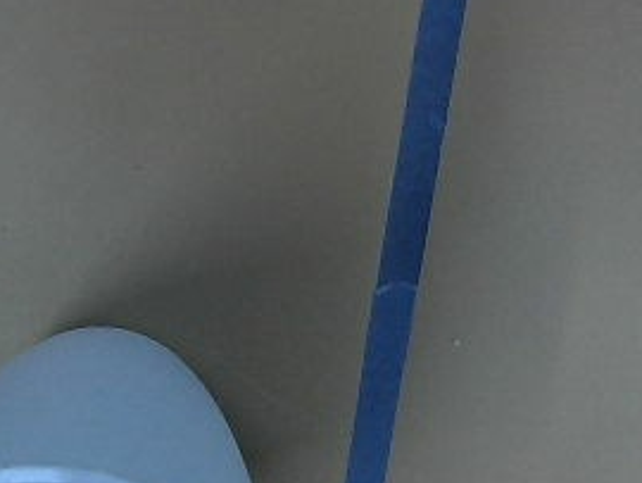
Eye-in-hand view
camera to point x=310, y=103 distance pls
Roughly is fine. 26 cm
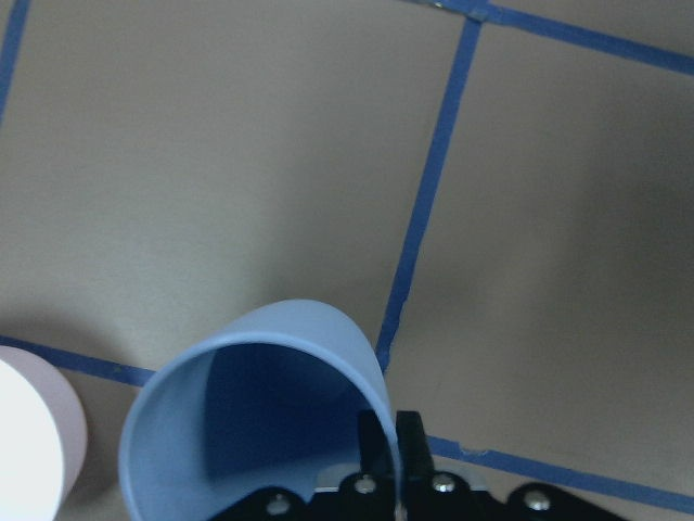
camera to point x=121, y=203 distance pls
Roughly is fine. 28 cm
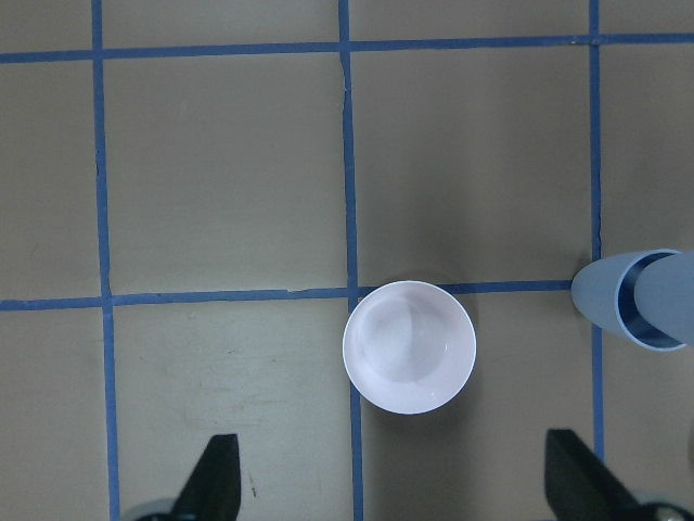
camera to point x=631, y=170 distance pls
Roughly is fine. 49 cm
